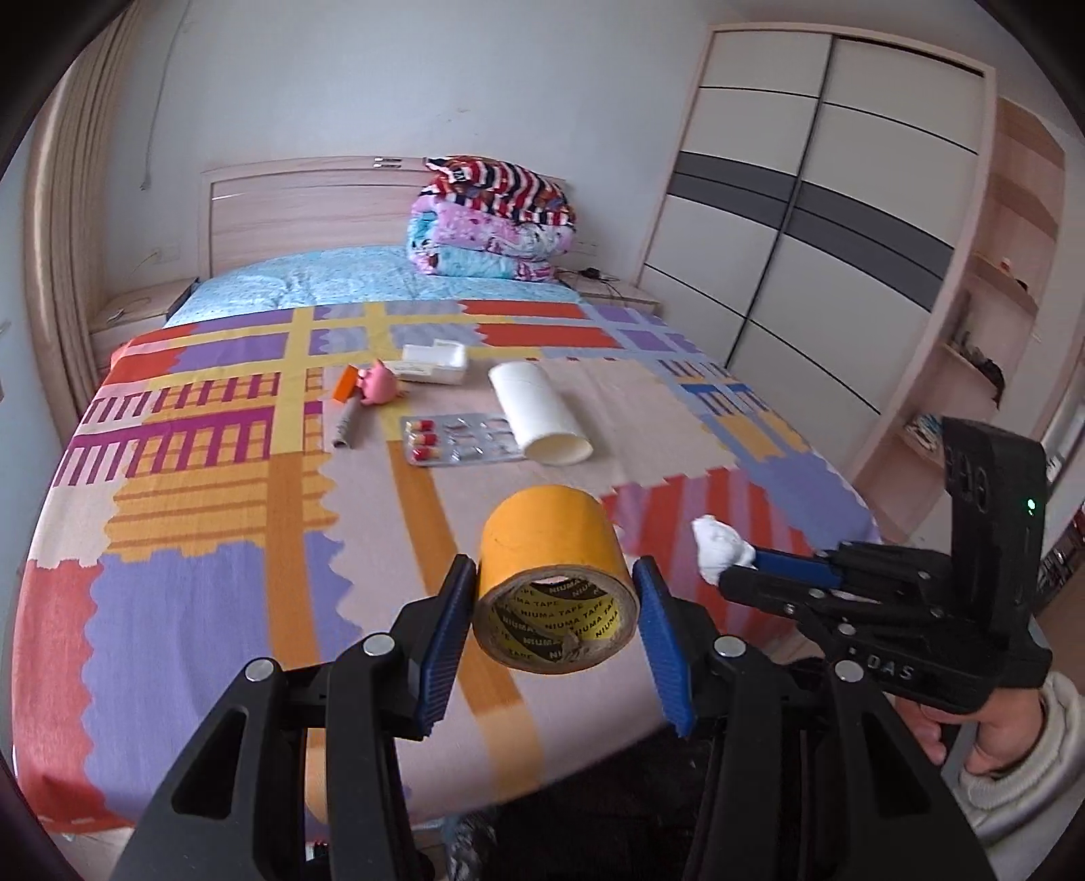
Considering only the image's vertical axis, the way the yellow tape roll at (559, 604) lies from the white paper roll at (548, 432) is down.
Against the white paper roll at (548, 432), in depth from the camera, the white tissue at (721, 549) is closer.
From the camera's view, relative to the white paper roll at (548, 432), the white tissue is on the right.
